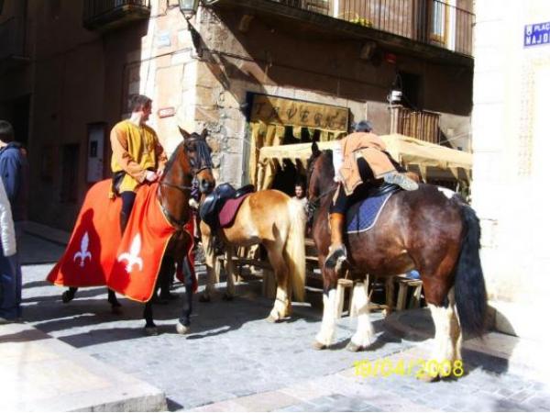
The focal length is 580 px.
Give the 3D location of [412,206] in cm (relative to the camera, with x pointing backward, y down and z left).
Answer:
(-520, 0, -122)

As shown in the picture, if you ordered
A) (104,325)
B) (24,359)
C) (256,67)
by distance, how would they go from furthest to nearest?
(256,67) > (104,325) > (24,359)

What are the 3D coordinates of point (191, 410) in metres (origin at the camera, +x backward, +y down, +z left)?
(-4.18, 1.46, 0.60)

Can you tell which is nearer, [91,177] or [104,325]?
[104,325]

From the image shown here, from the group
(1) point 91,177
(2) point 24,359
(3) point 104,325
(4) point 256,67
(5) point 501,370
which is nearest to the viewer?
(2) point 24,359

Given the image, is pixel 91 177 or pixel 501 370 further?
pixel 91 177

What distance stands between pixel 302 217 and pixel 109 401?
394 cm

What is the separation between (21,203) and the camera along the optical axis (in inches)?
250

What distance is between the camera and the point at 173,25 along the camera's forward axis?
38.9ft

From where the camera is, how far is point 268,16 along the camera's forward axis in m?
11.9

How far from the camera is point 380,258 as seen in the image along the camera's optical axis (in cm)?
546

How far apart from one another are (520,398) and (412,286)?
10.3 ft

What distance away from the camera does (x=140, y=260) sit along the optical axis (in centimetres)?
604

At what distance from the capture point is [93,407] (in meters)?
3.68

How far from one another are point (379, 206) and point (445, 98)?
1165 cm

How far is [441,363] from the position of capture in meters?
4.96

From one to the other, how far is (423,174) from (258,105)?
12.8 feet

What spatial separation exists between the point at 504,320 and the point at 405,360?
143 centimetres

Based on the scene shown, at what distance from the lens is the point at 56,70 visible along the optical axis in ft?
52.4

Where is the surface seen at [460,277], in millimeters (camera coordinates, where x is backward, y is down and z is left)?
(-4914, 599, -1565)

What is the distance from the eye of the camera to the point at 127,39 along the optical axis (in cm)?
1319

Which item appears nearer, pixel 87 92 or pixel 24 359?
pixel 24 359

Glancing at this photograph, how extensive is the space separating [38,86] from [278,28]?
27.6ft
